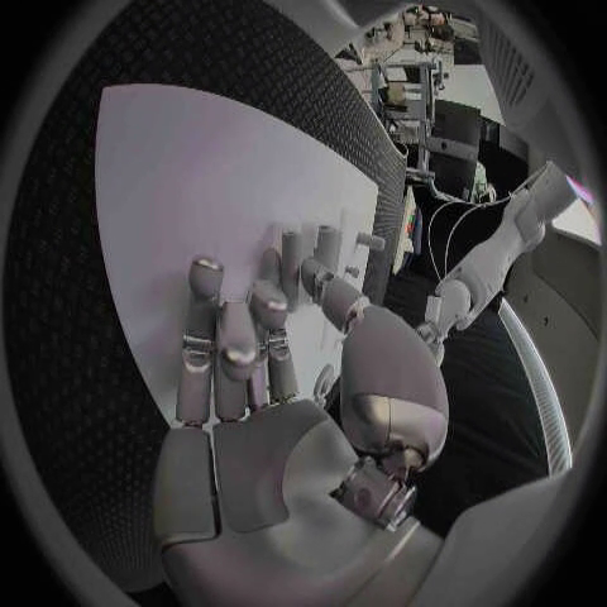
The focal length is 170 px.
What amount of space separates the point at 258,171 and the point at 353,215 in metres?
0.17

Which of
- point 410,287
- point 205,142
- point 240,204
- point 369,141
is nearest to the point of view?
point 205,142

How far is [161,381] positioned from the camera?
0.286 ft

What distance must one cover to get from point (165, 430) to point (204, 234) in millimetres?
127

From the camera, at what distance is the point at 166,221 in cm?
7.1

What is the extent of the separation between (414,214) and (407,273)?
71.3cm

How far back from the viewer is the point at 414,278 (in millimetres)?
1799

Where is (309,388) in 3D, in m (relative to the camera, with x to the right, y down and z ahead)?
(0.019, 0.123, 0.286)

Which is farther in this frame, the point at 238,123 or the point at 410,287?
the point at 410,287

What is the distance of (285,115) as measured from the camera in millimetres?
103

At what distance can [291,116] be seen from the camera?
10.8 cm

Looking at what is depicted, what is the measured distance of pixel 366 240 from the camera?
237 mm

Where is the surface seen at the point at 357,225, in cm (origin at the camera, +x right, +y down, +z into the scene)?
(9.3, -9.8, 25.1)

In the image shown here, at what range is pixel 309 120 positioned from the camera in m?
0.12

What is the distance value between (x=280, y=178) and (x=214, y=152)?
0.06 metres

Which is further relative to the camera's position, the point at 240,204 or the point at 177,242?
the point at 240,204

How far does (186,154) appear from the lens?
0.07 m
